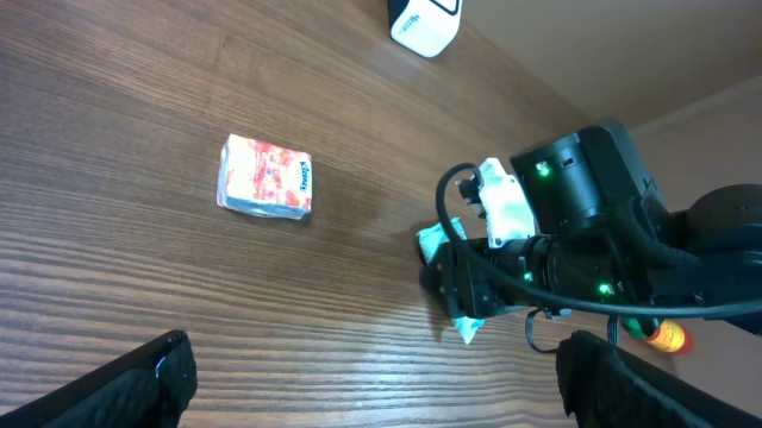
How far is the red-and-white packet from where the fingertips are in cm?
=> Roughly 24 cm.
